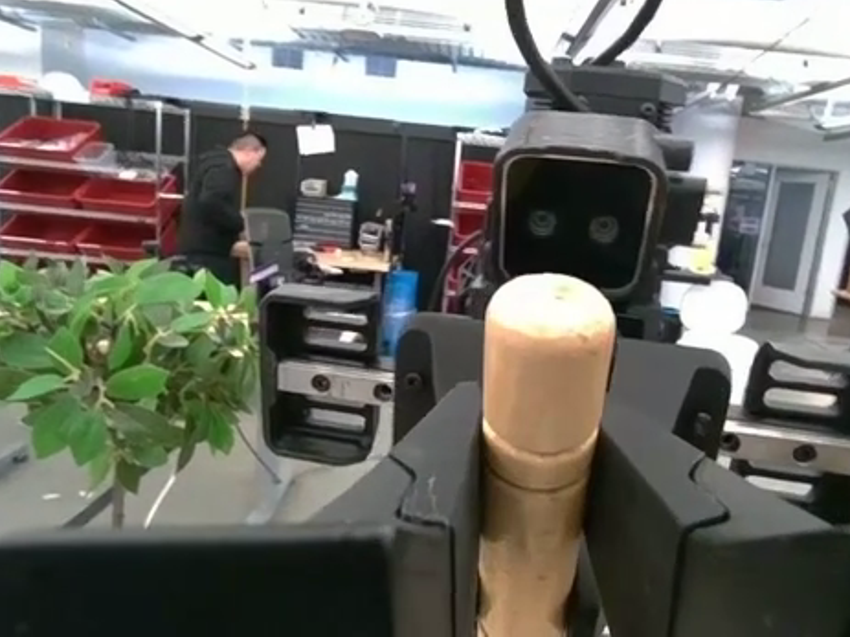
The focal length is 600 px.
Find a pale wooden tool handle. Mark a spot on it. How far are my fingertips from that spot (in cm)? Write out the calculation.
Where the fingertips would meet: pixel (530, 416), depth ~ 11.0 cm
Pale wooden tool handle: pixel (549, 314), depth ~ 7.4 cm
Forward = object depth - fingertip depth = 7.4 - 11.0 = -3.6 cm
Right of the fingertips ~ -0.1 cm
Down from the fingertips ~ -1.9 cm
Distance = sqrt(forward**2 + right**2 + down**2) = sqrt((-3.6)**2 + (-0.1)**2 + (-1.9)**2) = 4.1 cm
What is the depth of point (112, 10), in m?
4.794
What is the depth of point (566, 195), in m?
0.178
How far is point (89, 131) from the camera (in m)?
4.390
